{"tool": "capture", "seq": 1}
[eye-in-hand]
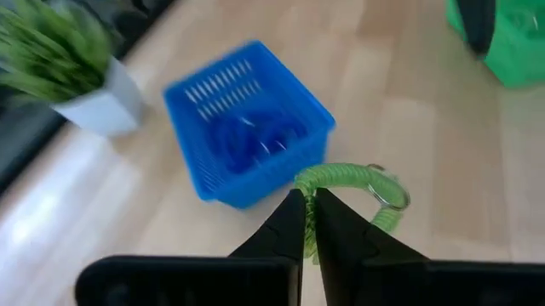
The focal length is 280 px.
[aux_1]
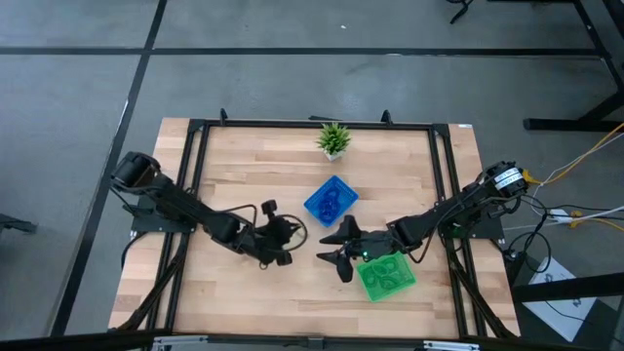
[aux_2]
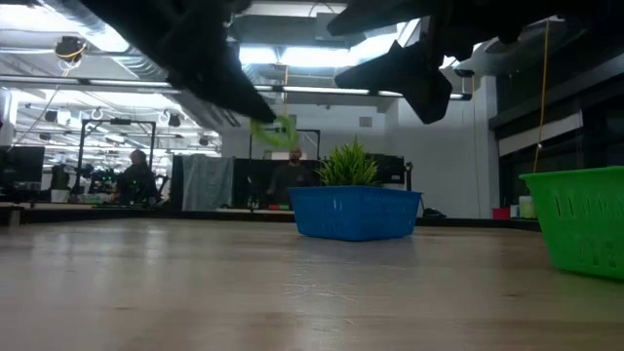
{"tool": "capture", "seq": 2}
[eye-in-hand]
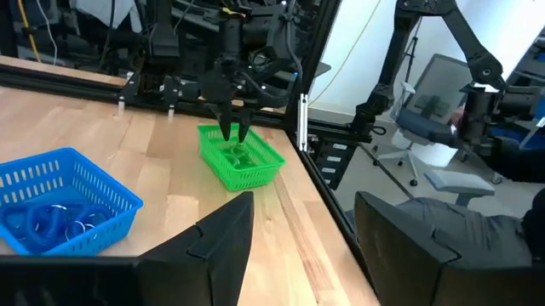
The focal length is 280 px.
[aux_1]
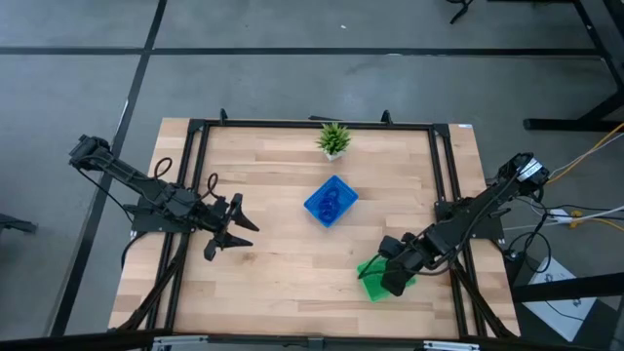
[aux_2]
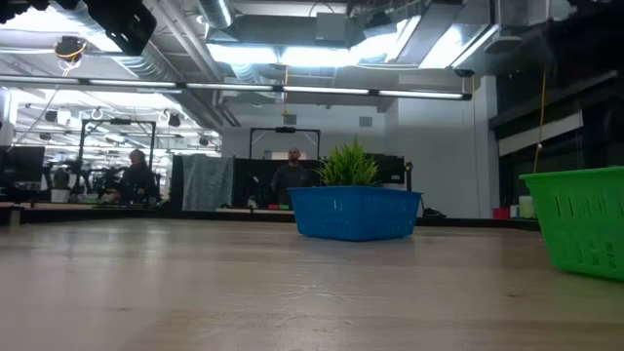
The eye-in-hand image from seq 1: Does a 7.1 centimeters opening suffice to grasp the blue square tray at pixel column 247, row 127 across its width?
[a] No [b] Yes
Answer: [a]
